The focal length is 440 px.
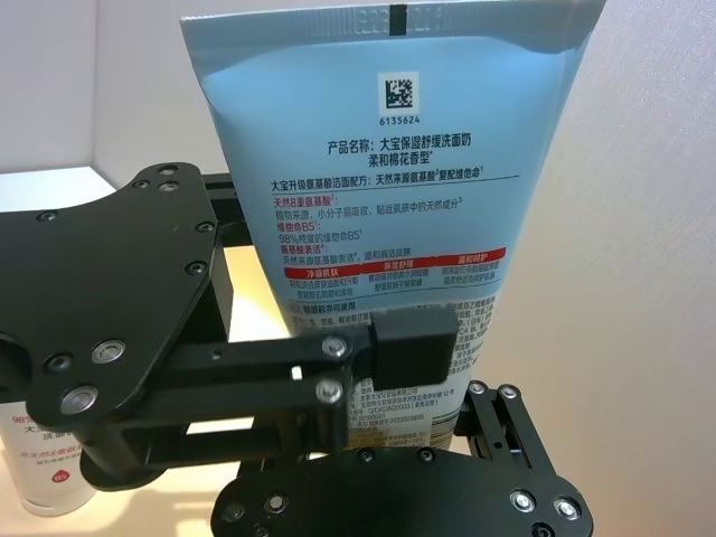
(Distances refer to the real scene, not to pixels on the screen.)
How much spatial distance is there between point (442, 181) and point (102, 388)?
7.9cm

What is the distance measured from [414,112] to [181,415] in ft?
0.247

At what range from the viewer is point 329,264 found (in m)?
0.104

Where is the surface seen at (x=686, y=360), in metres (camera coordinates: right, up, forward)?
(0.210, -0.059, 0.279)

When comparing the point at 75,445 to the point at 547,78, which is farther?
the point at 75,445

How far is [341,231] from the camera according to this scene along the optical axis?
0.328 ft

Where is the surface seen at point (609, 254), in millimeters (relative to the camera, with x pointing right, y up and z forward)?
(165, 9, 289)

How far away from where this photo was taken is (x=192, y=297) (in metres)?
0.098

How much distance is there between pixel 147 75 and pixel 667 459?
62.5cm

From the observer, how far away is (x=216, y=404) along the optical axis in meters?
0.085

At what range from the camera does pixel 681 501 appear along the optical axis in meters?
0.303

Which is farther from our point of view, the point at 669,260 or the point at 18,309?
the point at 669,260

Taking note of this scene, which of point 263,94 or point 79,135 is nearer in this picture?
point 263,94

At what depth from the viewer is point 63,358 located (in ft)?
0.293

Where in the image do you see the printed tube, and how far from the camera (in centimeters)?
(385, 168), 9.2 centimeters

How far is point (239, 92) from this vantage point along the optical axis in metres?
0.082

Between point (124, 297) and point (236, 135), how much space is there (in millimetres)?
45

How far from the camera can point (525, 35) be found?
8.0 centimetres
